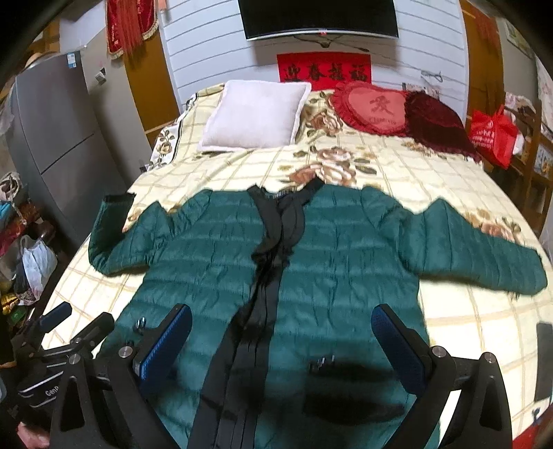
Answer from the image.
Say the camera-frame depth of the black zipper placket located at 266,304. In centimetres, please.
Approximately 26.7cm.

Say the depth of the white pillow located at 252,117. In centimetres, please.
Approximately 72.4cm.

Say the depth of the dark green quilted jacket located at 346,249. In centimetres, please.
Approximately 32.1cm.

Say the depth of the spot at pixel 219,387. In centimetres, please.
Approximately 19.2cm.

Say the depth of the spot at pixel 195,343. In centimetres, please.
Approximately 23.2cm.

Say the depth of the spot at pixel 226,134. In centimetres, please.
Approximately 74.7cm.

